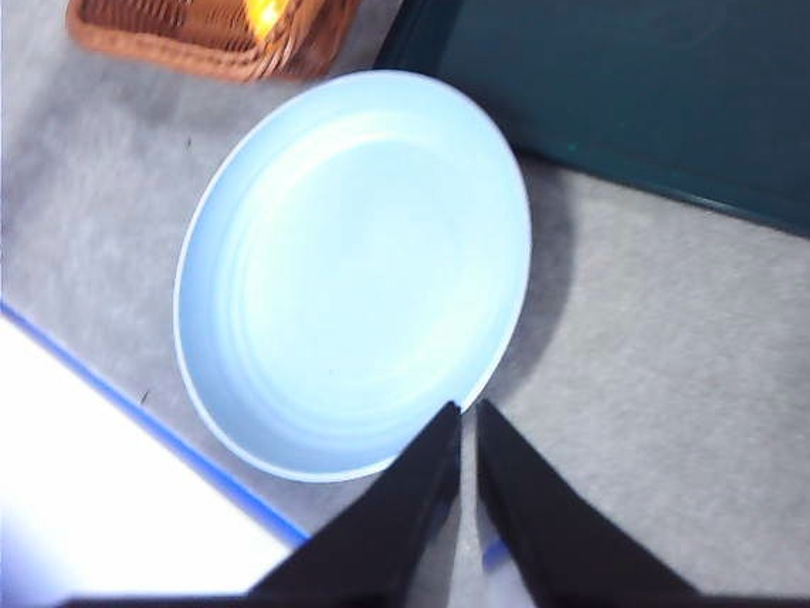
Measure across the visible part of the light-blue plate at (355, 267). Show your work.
Real span: about 19.4 cm
Edge pixels: (189, 392), (511, 155)
Span in the image = sqrt((511 - 189)^2 + (392 - 155)^2) = 400 px
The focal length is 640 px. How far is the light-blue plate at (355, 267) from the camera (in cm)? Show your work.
Distance = focal length * real span / span in the image = 640 * 19.4 / 400 = 31.0 cm
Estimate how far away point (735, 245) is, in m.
0.256
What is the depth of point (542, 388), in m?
0.272
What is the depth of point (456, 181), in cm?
31.8
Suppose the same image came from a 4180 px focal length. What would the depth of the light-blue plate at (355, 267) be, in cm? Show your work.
Distance = focal length * real span / span in the image = 4180 * 19.4 / 400 = 202.7 cm
